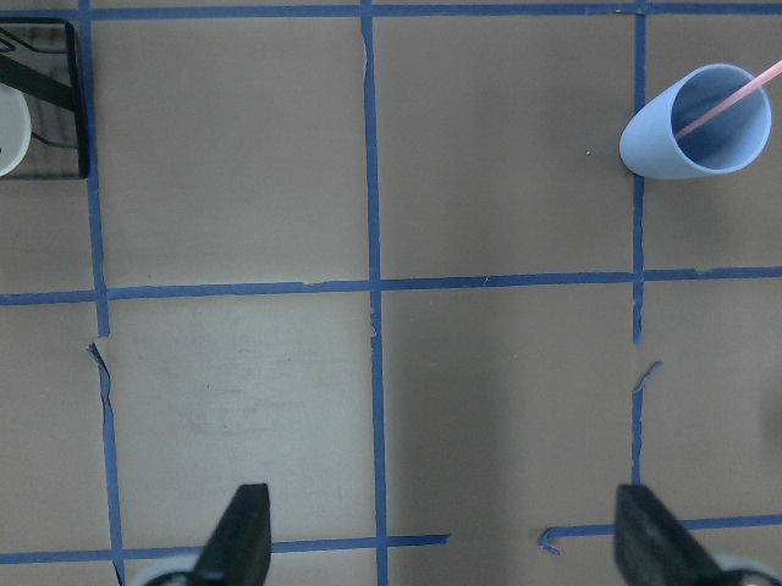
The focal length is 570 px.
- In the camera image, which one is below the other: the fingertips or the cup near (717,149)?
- The fingertips.
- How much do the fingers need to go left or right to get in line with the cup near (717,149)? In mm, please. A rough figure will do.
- 249 millimeters to the right.
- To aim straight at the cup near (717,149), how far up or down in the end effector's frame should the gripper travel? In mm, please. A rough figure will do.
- 143 millimeters up.
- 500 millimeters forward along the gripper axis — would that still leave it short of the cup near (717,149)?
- No.
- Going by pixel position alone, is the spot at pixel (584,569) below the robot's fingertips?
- Yes.
